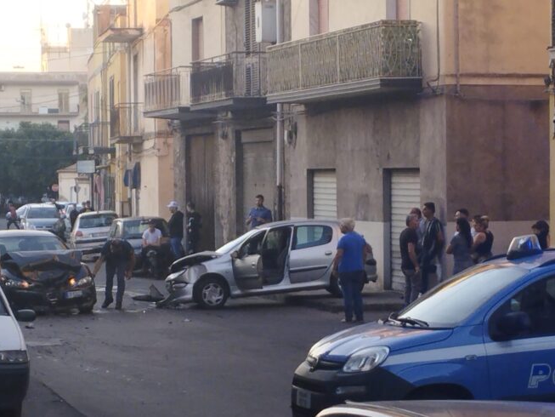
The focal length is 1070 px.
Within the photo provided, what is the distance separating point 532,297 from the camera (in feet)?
26.5

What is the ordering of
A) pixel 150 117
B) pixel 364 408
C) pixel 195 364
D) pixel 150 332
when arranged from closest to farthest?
pixel 364 408 → pixel 195 364 → pixel 150 332 → pixel 150 117

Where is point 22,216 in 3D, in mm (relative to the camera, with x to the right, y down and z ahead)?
(-11452, 363, 48310)

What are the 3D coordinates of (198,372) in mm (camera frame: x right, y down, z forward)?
(-969, 2007, 13162)

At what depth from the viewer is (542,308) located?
806cm

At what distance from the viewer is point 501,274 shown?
8.43 m

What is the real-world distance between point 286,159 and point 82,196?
47.1m

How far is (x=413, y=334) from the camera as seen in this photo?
802 centimetres

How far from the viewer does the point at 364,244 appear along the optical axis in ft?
57.5

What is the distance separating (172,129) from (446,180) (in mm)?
17621

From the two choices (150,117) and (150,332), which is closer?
(150,332)

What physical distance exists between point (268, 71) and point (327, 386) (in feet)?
61.9

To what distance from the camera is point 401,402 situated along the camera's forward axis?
4708 millimetres

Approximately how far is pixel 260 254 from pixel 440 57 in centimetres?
518

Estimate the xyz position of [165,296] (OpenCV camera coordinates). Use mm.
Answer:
(-2322, 1821, 22220)

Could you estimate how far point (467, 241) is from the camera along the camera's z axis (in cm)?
1745

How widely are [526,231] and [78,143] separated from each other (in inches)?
1589

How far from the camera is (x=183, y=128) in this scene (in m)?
35.7

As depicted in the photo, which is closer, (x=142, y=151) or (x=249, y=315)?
(x=249, y=315)

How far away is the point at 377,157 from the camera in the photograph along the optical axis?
2318cm

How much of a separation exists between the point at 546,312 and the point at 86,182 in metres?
64.8

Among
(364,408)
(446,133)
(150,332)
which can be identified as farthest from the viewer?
(446,133)

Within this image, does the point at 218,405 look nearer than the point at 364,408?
No
